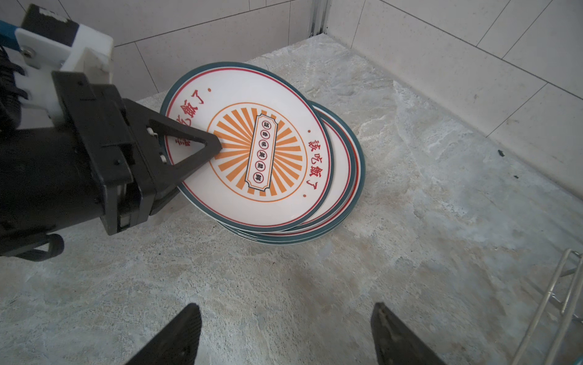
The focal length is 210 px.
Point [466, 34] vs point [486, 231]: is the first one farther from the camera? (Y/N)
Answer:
Y
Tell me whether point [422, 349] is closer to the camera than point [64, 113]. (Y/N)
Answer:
Y
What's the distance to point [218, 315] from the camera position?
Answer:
17.6 cm
